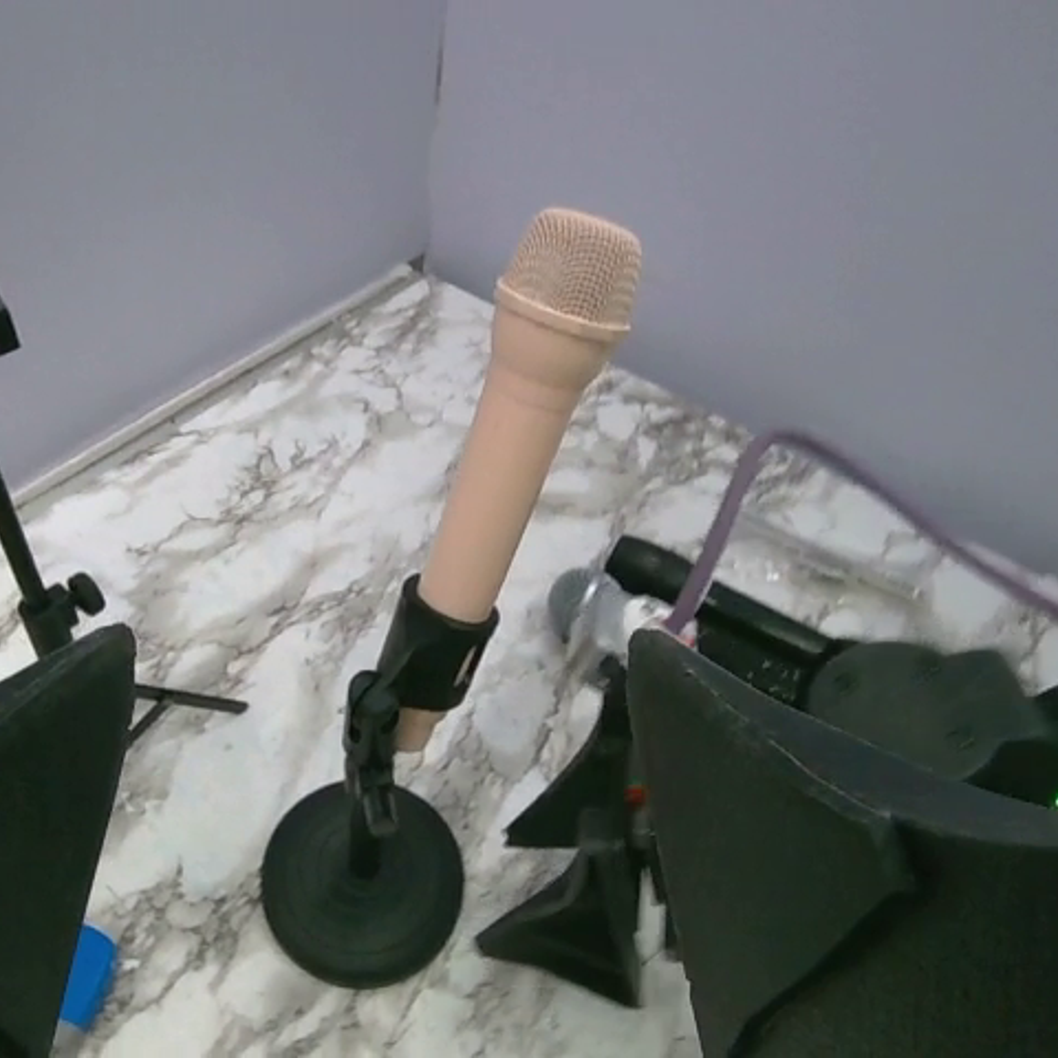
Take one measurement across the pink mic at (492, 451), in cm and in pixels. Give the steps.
Actual size ≈ 15.7 cm
Opposite edges: (421, 597), (605, 221)
Size in pixels = sqrt((605 - 421)^2 + (597 - 221)^2) = 419 px
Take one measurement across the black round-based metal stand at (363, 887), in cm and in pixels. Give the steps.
Actual size ≈ 10.9 cm
Opposite edges: (263, 887), (463, 887)
Size in pixels = 463 - 263 = 200 px
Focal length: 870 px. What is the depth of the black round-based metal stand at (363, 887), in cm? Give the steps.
Depth = focal length * actual size / size in pixels = 870 * 10.9 / 200 = 47.4 cm
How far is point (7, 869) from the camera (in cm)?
10.2
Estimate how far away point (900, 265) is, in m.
0.66
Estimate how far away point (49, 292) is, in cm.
60.7
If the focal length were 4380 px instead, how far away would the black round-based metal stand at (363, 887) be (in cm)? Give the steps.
Depth = focal length * actual size / size in pixels = 4380 * 10.9 / 200 = 238.7 cm
